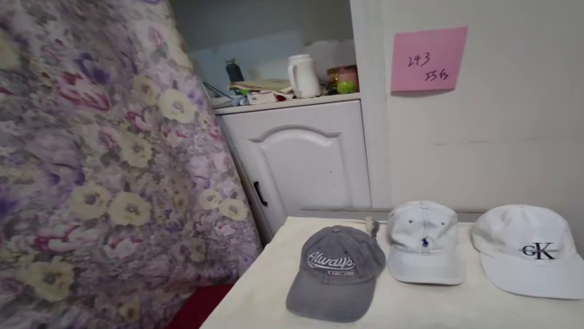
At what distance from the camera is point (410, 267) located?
47.7 centimetres

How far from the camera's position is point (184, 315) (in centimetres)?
74.2

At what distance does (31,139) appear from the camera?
52.1cm

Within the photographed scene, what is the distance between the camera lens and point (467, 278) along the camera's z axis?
45.1 centimetres

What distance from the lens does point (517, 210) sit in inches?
18.68

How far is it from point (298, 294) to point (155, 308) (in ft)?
1.621

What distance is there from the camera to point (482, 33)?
59.9 cm

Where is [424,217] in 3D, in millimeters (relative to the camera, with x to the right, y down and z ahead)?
(272, 140, 519)

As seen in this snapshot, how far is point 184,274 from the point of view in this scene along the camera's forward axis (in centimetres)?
76.0

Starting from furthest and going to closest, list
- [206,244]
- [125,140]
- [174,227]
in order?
[206,244]
[174,227]
[125,140]

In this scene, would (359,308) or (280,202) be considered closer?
(359,308)

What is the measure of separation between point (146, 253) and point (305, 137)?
0.565 metres

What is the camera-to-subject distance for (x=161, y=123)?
30.96 inches

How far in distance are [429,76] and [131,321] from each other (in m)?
1.010

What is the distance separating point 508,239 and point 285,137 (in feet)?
2.143

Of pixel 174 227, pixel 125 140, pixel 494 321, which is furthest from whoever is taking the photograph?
pixel 174 227

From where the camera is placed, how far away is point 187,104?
0.792 metres

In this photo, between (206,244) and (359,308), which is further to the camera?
(206,244)

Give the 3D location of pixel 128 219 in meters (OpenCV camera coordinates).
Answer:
(-0.354, 0.163, 0.638)

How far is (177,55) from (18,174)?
18.49 inches

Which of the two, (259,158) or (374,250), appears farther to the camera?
(259,158)

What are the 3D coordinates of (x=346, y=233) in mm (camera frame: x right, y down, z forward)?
(111, 183, 525)

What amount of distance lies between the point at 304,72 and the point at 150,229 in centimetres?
65.6
